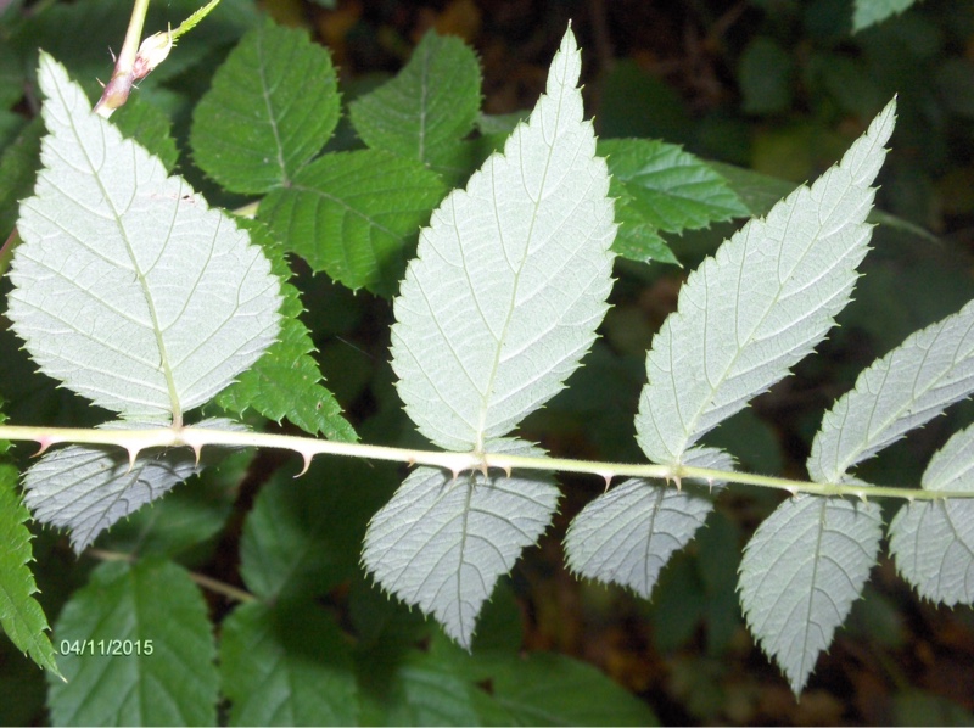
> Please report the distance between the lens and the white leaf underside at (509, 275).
About 18.1cm.
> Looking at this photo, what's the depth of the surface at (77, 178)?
Its depth is about 16.5cm.
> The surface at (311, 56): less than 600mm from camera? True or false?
True.
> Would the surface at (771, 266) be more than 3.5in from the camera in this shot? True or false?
True.
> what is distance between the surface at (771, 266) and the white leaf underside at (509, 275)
I'd say 4.4cm.
